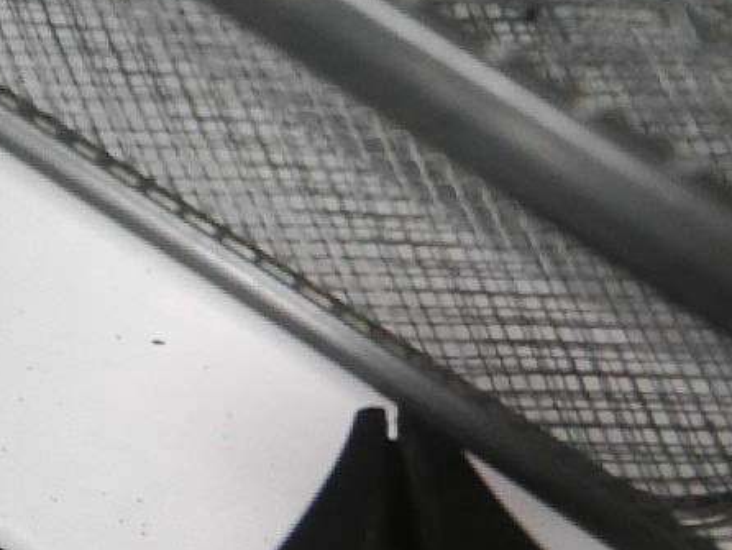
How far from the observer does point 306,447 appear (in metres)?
0.201

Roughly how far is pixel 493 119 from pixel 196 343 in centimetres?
12.7

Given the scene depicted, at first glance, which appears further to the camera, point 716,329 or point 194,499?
point 194,499

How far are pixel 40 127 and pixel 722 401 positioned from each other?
18.3cm

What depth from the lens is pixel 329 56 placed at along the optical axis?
9.9cm

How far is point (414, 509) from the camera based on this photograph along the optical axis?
8.6cm

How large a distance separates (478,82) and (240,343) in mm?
124

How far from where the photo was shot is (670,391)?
19.8 cm

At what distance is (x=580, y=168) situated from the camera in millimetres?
96

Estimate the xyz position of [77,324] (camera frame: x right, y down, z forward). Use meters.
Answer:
(-0.072, 0.012, 0.206)

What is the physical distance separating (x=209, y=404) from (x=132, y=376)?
0.020m

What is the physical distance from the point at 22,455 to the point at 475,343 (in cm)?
11.4

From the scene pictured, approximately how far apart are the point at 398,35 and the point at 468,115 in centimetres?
1.3

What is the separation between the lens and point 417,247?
0.207 m

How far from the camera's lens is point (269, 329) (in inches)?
8.02

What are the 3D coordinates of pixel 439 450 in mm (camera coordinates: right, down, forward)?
(9, 21, 97)

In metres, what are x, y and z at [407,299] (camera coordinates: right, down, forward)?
(0.011, 0.006, 0.206)

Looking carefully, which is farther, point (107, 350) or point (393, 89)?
point (107, 350)

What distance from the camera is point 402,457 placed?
0.316ft

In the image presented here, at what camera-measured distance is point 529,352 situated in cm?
20.2

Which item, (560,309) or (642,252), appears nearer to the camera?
(642,252)
